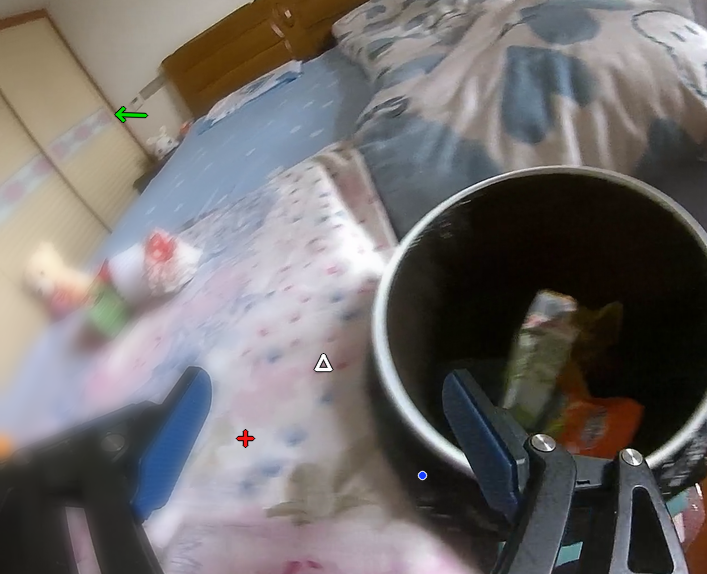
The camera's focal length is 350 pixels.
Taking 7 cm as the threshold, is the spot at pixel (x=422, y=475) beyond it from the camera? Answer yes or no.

yes

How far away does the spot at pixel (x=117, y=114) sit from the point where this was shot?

198.6 cm

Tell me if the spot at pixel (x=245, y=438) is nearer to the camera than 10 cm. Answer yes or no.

no

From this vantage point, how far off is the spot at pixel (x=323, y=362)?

20.3 cm

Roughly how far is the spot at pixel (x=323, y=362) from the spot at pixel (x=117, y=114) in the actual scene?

285.9 cm

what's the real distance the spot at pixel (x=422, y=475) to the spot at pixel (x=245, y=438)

11.2 cm

